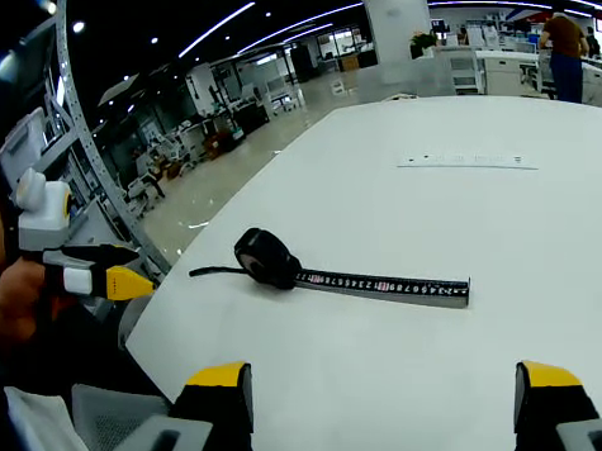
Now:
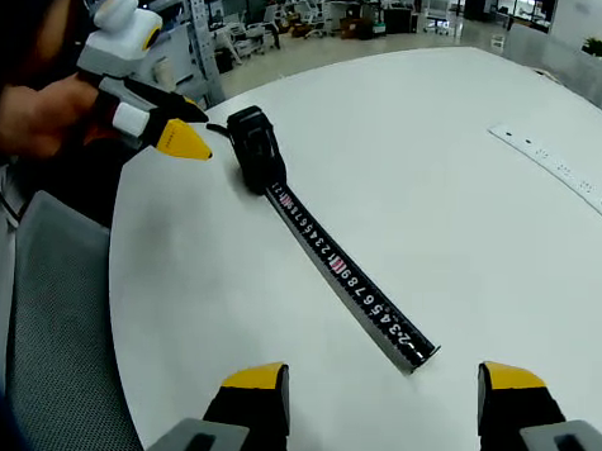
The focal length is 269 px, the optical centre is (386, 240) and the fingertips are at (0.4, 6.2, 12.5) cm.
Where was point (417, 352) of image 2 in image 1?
[461, 291]
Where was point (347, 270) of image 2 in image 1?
[391, 284]
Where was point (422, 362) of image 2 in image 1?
[468, 296]
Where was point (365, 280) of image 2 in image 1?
[406, 281]
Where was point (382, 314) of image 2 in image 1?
[429, 289]
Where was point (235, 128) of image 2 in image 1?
[249, 250]
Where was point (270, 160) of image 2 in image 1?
[287, 262]
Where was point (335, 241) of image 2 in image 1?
[371, 276]
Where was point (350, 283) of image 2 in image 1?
[398, 289]
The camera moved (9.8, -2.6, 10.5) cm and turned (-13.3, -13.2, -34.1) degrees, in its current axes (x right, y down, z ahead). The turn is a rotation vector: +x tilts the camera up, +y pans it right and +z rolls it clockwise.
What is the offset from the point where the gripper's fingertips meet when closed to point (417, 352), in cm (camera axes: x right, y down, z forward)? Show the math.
In image 1: (461, 291)
Lens distortion: small
Without the rotation = (461, 291) rotated by (13.3, 13.2, 34.1) degrees = (499, 286)
Shift in x = 499 - 417 = 82 px
Pixels from centre = 499 - 386 = 113 px
Depth = (focal length × move right - pixels from centre × move ahead) / shift = (269 × 9.8 - 113 × 10.5) / 82 = (2636.2 - 1186.5) / 82 = 1449.7 / 82 = 17.7 cm
Right of the camera ≈ 2.2 cm
Down from the camera ≈ 7.9 cm
Offset = (right, down, depth) - fingertips = (2.2, 7.9, 17.7) - (0.4, 6.2, 12.5) = (1.8, 1.7, 5.2) cm
Between the fingers? no
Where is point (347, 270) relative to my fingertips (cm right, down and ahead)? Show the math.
In image 1: (391, 284)
Lens distortion: small
Without the rotation = (391, 284) rotated by (13.3, 13.2, 34.1) degrees = (443, 238)
Shift in x = 443 - 347 = 96 px
Pixels from centre = 443 - 386 = 57 px
Depth = (focal length × move right - pixels from centre × move ahead) / shift = (269 × 9.8 - 57 × 10.5) / 96 = (2636.2 - 598.5) / 96 = 2037.7 / 96 = 21.2 cm
Right of the camera = (x - centre x) × depth / focal length = (347 - 386) × 21.2 / 269 = -3.1 cm
Down from the camera = (y - centre y) × depth / focal length = (270 - 240) × 21.2 / 269 = 2.4 cm
Offset = (right, down, depth) - fingertips = (-3.1, 2.4, 21.2) - (0.4, 6.2, 12.5) = (-3.5, -3.8, 8.7) cm
Between the fingers? no
